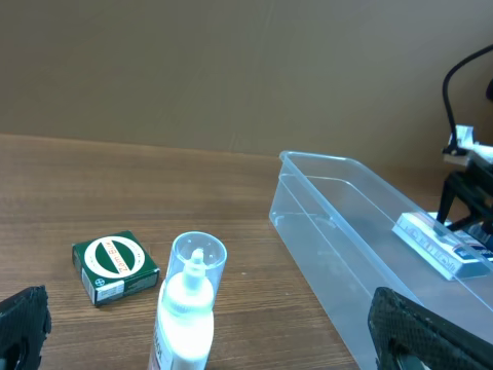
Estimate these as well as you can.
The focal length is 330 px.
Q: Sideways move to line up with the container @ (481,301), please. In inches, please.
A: right 10.1 in
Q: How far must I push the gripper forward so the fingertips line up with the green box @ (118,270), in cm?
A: 17.1 cm
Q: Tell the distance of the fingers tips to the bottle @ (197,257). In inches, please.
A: 3.2 in
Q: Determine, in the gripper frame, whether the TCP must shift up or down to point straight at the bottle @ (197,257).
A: down
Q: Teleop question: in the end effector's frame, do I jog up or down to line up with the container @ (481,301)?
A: down
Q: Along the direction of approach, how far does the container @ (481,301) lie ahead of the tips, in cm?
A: 16.1 cm
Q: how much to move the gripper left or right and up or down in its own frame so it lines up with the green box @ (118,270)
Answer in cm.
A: left 8.5 cm, down 13.4 cm
